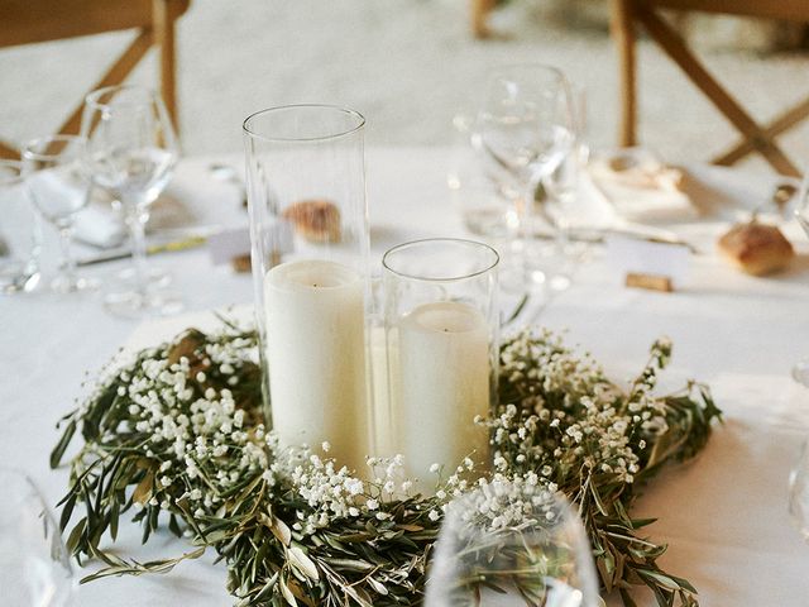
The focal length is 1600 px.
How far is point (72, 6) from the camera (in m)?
2.017
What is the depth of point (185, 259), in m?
1.555
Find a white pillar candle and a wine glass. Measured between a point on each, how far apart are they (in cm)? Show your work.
White pillar candle: at (317, 357), depth ≈ 111.0 cm
Wine glass: at (132, 177), depth ≈ 145.4 cm
Offset across the image ≈ 24.2 cm
Depth offset = 145.4 − 111.0 = 34.4 cm
Distance = √(offset across the image² + depth offset²) = √(24.2² + 34.4²) = 42.1 cm
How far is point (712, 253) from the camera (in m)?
1.534
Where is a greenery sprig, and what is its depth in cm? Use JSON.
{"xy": [339, 517], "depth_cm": 107.0}
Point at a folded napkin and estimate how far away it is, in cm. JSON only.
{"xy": [642, 189], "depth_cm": 163.9}
